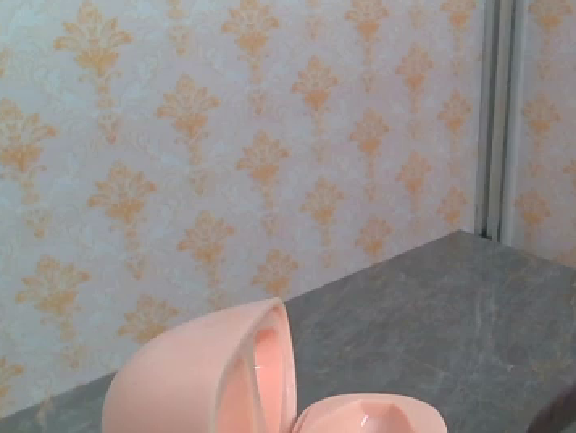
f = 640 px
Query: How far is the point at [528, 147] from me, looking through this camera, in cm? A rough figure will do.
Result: Approximately 80 cm.
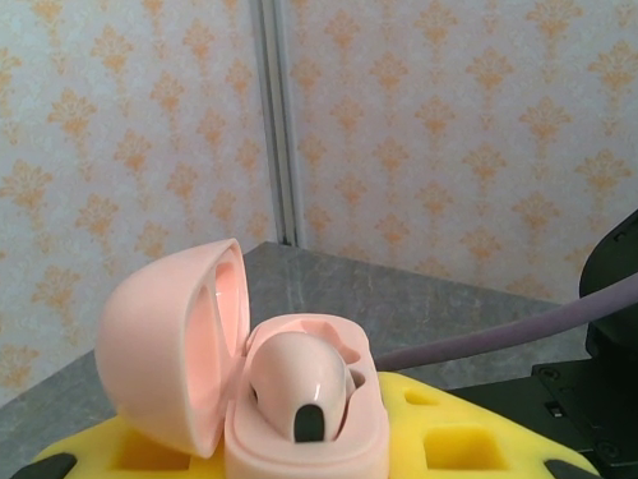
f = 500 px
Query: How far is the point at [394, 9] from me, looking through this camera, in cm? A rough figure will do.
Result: Approximately 67 cm.
